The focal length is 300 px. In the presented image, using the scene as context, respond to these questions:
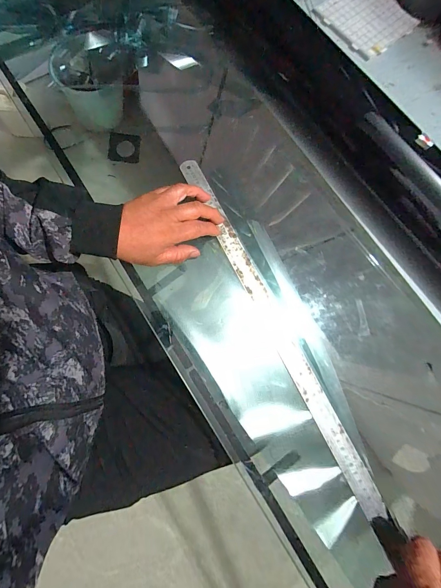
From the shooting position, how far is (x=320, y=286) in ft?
1.540

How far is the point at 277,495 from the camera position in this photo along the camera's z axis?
44.8cm

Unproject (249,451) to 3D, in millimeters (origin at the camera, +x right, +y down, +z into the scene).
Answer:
(27, 186, 438)

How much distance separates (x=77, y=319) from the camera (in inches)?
13.46

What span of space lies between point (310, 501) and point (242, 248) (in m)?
0.331

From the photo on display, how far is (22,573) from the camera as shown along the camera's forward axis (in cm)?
19.8

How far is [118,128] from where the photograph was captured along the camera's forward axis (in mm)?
1083

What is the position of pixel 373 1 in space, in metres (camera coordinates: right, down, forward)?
(0.287, -0.565, 0.516)

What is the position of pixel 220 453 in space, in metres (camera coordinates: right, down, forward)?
(-0.009, 0.200, 0.457)

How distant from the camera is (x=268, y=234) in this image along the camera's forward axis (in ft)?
1.498

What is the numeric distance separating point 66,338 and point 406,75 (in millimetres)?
707

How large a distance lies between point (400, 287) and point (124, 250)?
0.409m

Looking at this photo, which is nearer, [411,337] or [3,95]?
[411,337]

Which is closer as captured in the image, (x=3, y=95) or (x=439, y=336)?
(x=439, y=336)

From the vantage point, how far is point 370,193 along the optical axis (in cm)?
48.5

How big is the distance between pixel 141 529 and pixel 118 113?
1.482m

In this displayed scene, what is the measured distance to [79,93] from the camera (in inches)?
35.33

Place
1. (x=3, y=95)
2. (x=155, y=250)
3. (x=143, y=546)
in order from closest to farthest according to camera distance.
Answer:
(x=155, y=250)
(x=3, y=95)
(x=143, y=546)

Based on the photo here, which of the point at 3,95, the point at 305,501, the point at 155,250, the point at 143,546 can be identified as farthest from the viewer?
the point at 143,546

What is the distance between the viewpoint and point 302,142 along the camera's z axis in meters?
0.477

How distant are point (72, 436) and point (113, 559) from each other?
103.0 centimetres

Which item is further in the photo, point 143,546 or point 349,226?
point 143,546

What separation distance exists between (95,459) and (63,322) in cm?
23.0
